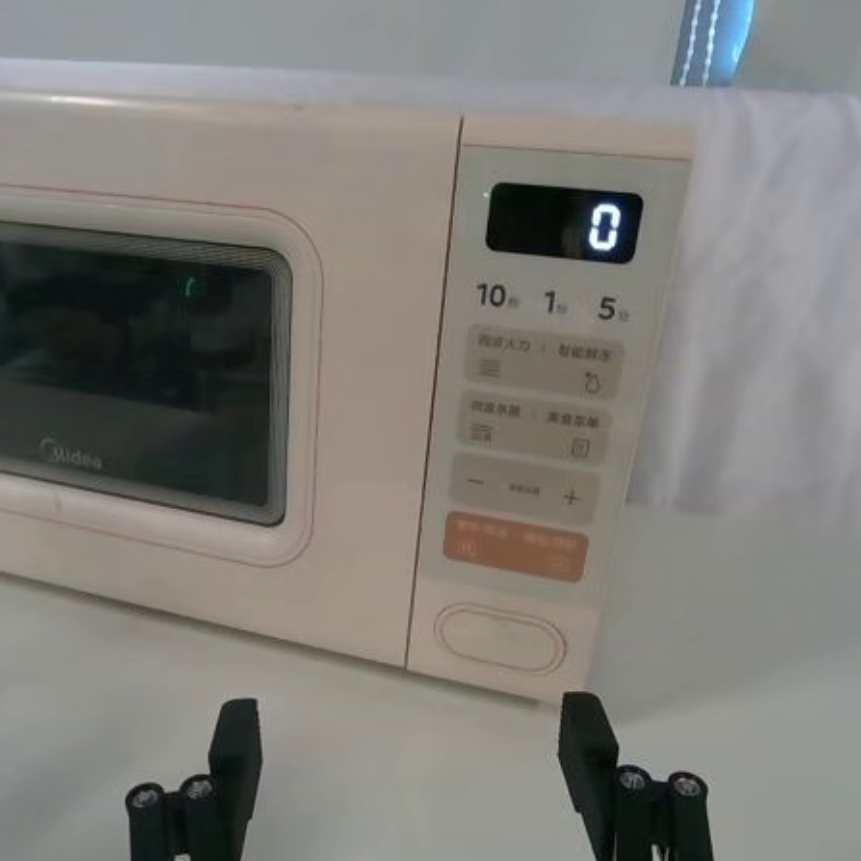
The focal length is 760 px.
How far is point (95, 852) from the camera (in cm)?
26.8
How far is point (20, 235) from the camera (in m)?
0.33
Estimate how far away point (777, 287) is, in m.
0.59
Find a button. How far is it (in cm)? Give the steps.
Location: (501, 632)
Endpoints: (435, 624), (565, 652)
Span in pixels = sqrt((565 - 435)**2 + (652 - 624)**2) = 133 px
True span ~ 5.8 cm
Distance from the camera = focal length * true span / span in pixels = 760 * 5.8 / 133 = 33.1 cm
